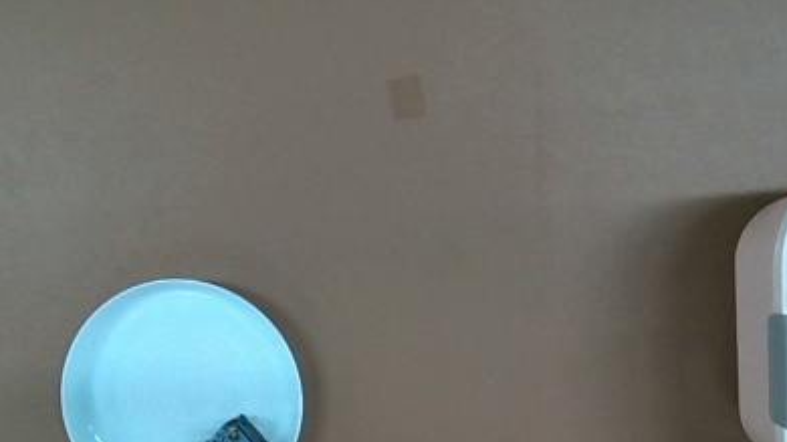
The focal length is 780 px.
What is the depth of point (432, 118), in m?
0.574
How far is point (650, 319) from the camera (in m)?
0.584
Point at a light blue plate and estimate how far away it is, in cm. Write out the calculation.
Position in the image: (176, 358)
Endpoints: (61, 399), (301, 399)
Size in the image = 301 - 61 = 240 px
True size ≈ 18.6 cm
Distance = focal length * true size / size in the image = 780 * 18.6 / 240 = 60.5 cm
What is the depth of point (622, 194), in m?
0.574
